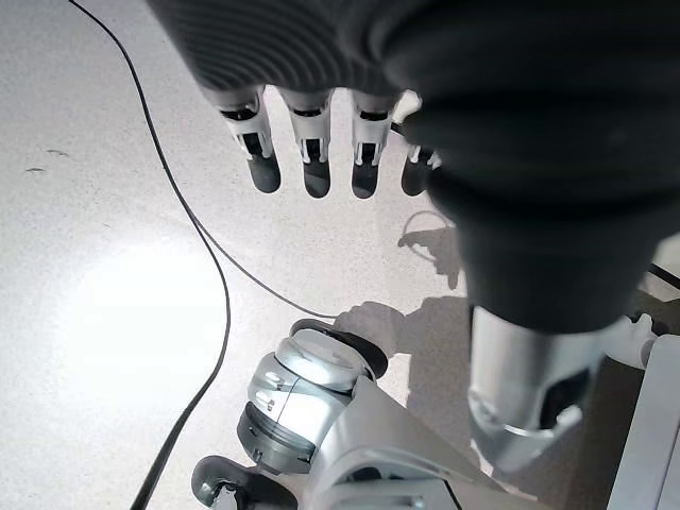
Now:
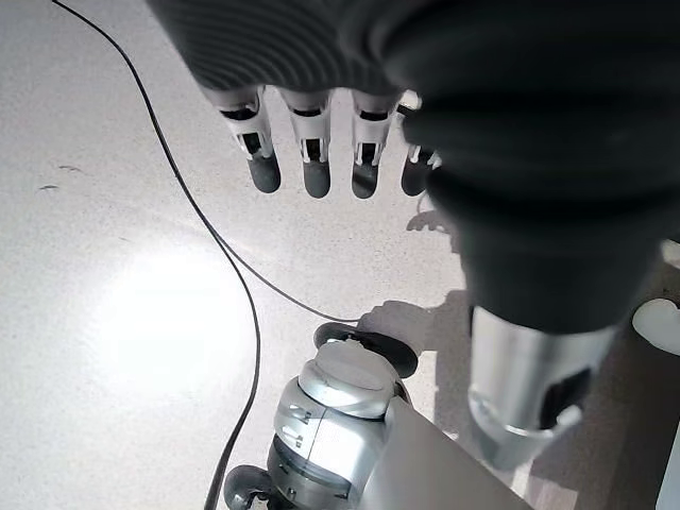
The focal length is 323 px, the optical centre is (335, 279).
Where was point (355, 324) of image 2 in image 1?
[332, 321]
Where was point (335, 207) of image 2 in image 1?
[318, 209]
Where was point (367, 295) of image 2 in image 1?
[344, 295]
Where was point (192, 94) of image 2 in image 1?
[187, 90]
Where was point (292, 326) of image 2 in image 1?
[268, 321]
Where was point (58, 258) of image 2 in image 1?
[39, 240]
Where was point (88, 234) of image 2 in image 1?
[71, 218]
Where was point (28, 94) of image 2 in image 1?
[22, 77]
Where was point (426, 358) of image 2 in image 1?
[398, 359]
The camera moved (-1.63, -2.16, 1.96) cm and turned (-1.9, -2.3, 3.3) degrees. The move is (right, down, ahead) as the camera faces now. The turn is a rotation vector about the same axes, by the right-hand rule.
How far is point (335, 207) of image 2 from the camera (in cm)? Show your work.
Match in image 1: (318, 209)
Lens distortion: small
Corrected for the turn = (318, 209) rotated by (1.9, 2.3, -3.3) degrees = (327, 199)
Shift in x = 327 - 335 = -8 px, too small to triangulate
Depth by eye ~ 64.4 cm
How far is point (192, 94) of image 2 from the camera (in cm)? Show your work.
Match in image 1: (187, 90)
Lens distortion: small
Corrected for the turn = (187, 90) rotated by (1.9, 2.3, -3.3) degrees = (189, 88)
Shift in y = 88 - 94 = -6 px, too small to triangulate
Depth by eye ~ 62.9 cm
